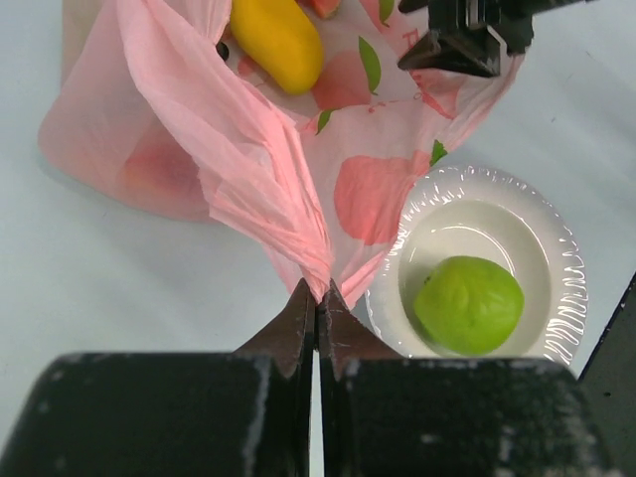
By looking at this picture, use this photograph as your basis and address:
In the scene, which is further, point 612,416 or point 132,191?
point 612,416

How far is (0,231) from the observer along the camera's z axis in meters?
0.31

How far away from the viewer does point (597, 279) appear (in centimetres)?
39.1

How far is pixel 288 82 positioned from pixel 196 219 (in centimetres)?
14.7

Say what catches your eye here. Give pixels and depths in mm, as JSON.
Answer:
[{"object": "plate", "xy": [468, 228], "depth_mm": 364}, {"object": "apple", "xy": [469, 304], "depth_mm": 286}]

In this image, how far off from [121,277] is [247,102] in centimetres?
24.8

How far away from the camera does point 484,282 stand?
0.938 ft

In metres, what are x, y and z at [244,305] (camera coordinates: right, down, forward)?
(-0.065, 0.055, 0.328)

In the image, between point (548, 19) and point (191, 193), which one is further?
point (548, 19)

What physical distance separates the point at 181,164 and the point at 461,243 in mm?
258

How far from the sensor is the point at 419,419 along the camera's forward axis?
3.1cm

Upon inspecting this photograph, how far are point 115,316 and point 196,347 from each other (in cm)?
6.8

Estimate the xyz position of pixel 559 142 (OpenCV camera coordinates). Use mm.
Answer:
(257, -105, 413)

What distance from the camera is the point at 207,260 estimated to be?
329 mm

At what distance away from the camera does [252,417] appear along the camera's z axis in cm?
3.2

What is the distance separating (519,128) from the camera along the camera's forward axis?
1.336 ft

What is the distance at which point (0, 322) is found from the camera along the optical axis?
295 mm

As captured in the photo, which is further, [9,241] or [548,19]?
[548,19]
